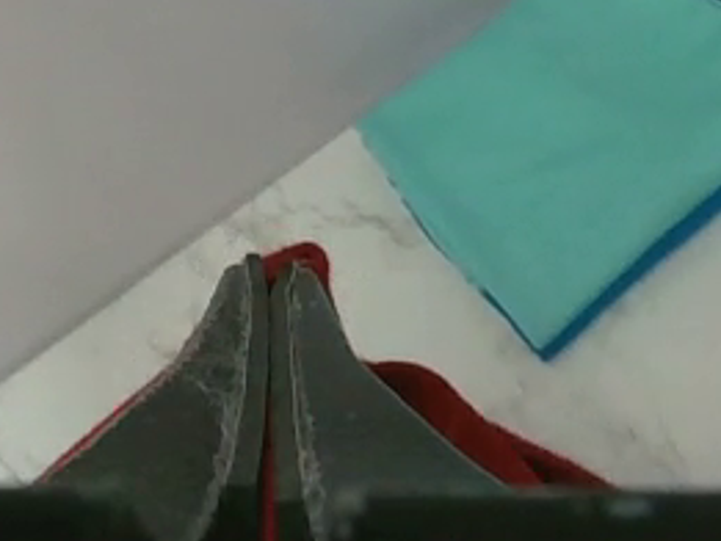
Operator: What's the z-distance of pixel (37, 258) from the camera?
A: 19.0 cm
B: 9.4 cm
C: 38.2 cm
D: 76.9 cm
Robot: D
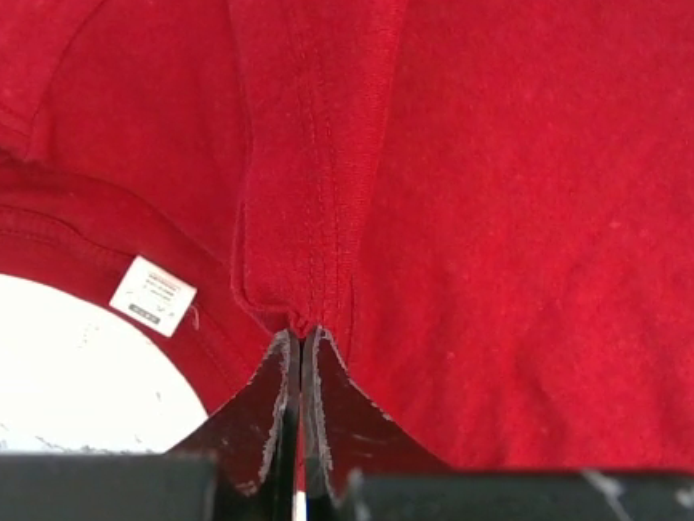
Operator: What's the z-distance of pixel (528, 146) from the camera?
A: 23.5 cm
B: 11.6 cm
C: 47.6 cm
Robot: A
